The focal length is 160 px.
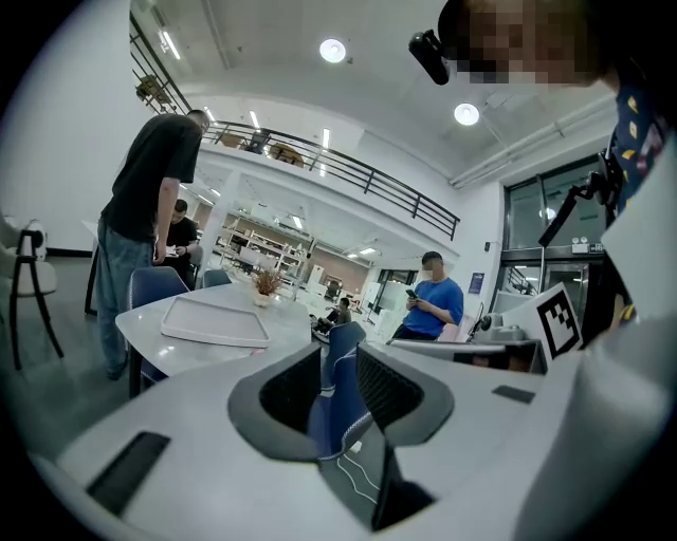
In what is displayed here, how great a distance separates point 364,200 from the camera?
9.941 ft

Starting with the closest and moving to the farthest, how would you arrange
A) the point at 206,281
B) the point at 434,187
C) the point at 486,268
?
1. the point at 206,281
2. the point at 486,268
3. the point at 434,187

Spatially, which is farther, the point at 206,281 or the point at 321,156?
the point at 321,156

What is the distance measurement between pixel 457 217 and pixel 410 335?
406.0cm

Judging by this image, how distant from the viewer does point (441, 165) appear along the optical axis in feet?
11.523

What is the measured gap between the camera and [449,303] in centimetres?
112.6

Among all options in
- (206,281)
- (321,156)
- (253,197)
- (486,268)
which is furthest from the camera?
(253,197)

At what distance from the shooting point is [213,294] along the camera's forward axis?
78.3 cm

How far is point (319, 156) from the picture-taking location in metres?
3.129

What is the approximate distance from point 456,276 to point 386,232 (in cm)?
200.3

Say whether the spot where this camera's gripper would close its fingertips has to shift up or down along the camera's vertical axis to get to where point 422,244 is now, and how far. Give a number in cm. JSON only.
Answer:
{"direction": "up", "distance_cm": 61.3}

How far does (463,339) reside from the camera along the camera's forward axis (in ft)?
7.834

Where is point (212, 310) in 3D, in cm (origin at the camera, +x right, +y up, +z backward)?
(-55.7, -18.2, -59.2)

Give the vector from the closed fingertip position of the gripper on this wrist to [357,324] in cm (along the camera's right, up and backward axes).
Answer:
(12.6, -33.7, -96.7)

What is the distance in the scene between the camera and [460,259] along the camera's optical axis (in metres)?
3.330

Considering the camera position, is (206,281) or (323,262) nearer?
(206,281)

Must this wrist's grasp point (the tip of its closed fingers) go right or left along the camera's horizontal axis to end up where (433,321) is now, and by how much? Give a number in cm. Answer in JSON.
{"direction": "right", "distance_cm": 77.4}

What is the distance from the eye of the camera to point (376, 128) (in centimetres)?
323.0

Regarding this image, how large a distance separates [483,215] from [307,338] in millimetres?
4502

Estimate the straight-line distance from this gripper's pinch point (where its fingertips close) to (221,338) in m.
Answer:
0.539

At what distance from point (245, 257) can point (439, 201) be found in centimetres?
483.0

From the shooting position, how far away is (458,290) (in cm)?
115.0

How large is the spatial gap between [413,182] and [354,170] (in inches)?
61.98

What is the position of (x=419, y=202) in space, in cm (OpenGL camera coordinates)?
(196.1, 161.2, -344.4)

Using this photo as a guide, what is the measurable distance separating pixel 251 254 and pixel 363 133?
4046 mm

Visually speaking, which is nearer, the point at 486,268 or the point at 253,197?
the point at 486,268

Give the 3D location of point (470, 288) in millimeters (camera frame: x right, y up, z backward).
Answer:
(2820, -425, -2832)
